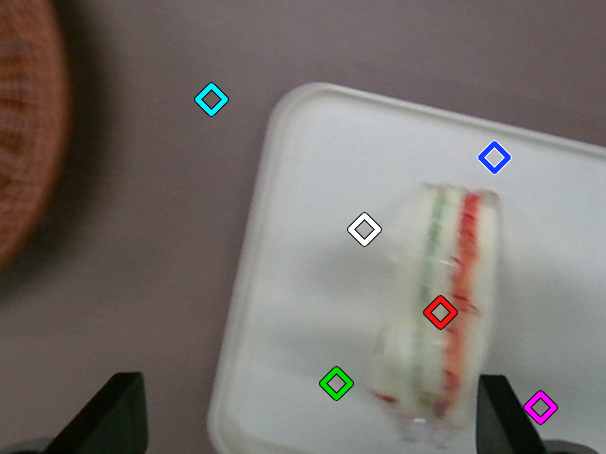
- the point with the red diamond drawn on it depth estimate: 340 millimeters
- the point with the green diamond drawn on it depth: 388 millimeters
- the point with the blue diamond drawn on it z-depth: 348 millimeters
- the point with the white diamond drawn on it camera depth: 370 millimeters
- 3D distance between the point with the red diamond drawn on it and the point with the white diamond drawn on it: 73 millimeters
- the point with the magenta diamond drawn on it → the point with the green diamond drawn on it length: 136 millimeters
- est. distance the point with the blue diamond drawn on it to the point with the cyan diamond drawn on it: 187 millimeters
